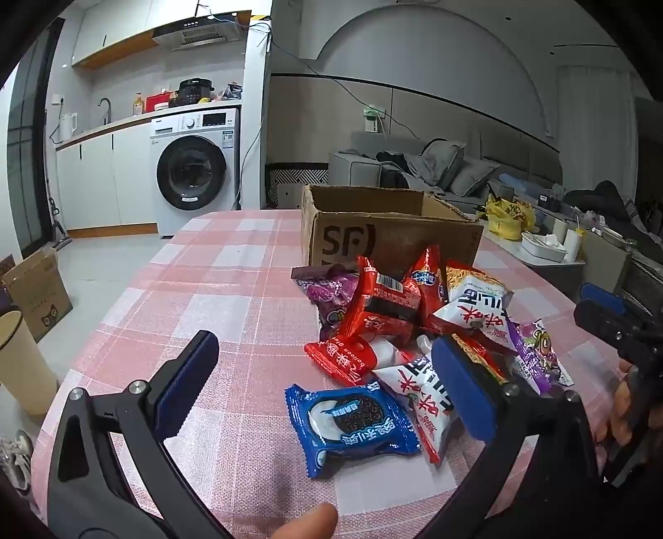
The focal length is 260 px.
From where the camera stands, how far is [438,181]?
2.085 m

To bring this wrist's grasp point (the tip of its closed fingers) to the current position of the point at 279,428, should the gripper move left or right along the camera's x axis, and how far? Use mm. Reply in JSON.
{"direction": "left", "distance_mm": 40}

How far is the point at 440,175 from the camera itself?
6.781 feet

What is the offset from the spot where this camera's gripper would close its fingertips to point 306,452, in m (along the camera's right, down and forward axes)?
(-0.014, 0.113, 0.025)

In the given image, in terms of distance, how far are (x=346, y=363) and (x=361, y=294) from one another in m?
0.071

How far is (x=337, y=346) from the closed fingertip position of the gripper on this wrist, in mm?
127

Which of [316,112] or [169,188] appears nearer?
[169,188]

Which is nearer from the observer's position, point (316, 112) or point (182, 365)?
point (182, 365)

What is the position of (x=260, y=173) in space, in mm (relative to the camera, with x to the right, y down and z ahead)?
(-488, -657, 1812)

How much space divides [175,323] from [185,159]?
6.316ft

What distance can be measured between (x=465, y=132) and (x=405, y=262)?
10.306 ft

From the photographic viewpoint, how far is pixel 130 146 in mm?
1654

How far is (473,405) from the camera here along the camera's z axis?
67 millimetres

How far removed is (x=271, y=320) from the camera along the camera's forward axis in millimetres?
328

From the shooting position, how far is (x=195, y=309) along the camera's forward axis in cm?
32.4

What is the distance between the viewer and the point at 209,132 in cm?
159.9

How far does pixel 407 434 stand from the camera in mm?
166

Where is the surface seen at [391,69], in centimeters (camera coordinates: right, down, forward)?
(72.2, -207.2, 212.3)

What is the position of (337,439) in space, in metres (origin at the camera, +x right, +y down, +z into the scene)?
(0.009, 0.131, 0.155)

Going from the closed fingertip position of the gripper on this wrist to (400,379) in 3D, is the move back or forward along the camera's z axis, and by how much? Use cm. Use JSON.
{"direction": "forward", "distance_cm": 6.0}

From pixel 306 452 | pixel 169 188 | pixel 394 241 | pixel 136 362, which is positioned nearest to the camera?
pixel 306 452

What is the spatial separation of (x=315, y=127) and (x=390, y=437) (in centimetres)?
262.5

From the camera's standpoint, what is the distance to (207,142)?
162.4 centimetres

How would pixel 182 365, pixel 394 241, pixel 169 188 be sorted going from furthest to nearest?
pixel 169 188 → pixel 394 241 → pixel 182 365

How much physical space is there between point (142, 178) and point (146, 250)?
685 millimetres

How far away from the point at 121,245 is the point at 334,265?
2.483 metres
